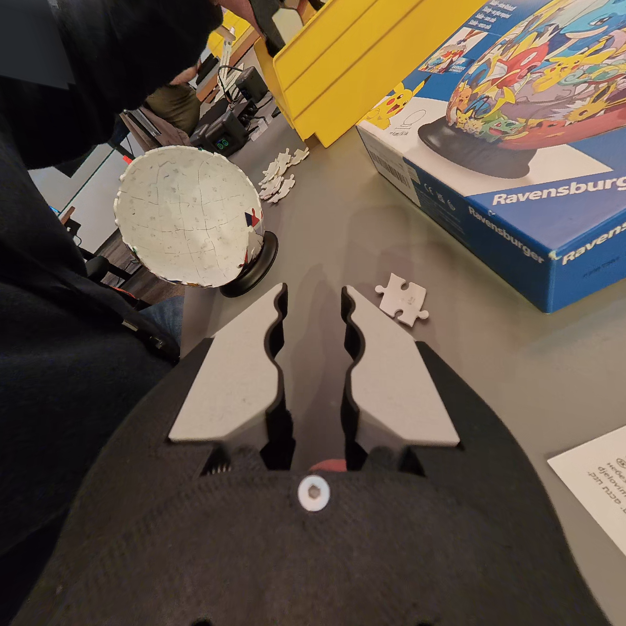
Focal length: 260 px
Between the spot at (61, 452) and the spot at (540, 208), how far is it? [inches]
Around 12.2 in.
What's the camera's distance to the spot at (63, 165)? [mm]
About 3281 mm from the camera.
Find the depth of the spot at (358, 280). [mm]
Estimated at 200 mm.
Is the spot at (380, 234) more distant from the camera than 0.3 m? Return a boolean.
false
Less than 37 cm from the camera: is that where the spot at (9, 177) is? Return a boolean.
true
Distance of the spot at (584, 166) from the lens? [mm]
Approximately 98 mm.
